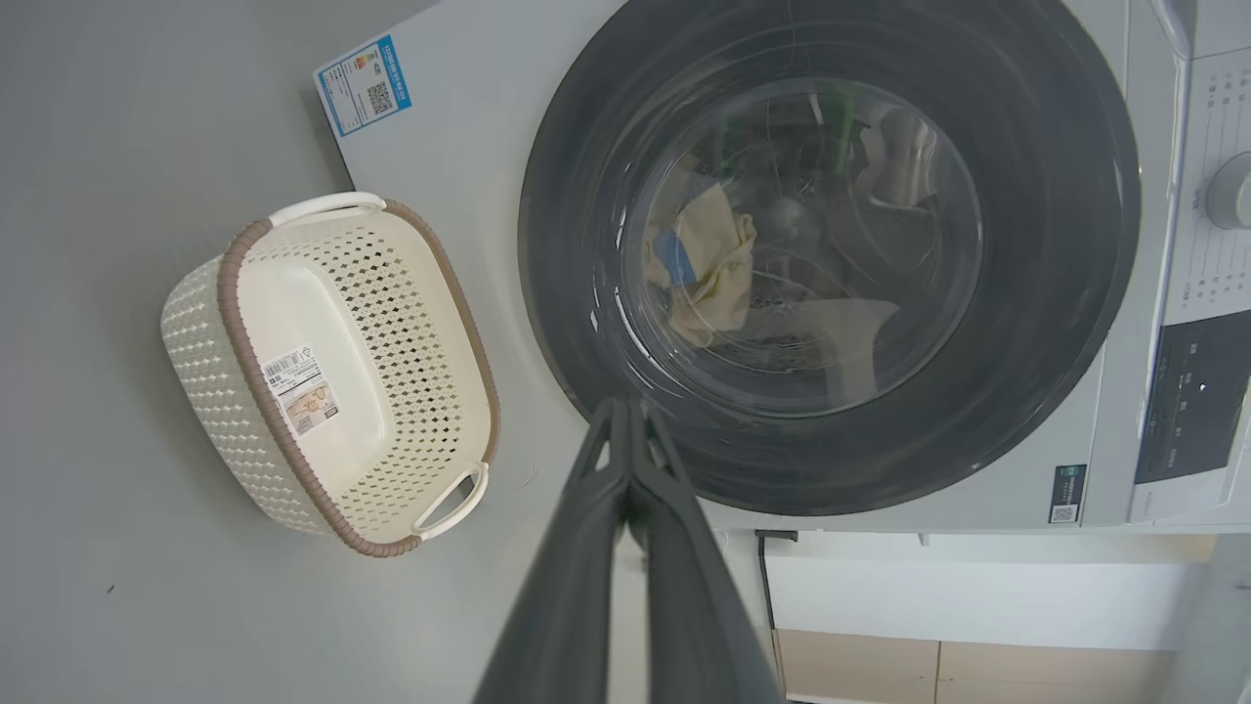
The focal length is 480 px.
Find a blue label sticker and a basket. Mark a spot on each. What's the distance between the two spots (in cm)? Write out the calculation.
Blue label sticker: pixel (366, 96), depth ≈ 48.8 cm
Basket: pixel (323, 343), depth ≈ 50.8 cm
Offset in the image plane ≈ 26.4 cm
Depth offset = 50.8 − 48.8 = 2.0 cm
Distance = √(offset in the image plane² + depth offset²) = √(26.4² + 2.0²) = 26.5 cm
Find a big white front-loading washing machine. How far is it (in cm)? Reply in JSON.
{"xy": [958, 169], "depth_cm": 38.6}
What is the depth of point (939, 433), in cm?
41.7
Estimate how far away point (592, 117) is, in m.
0.404
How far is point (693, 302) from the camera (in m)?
0.560
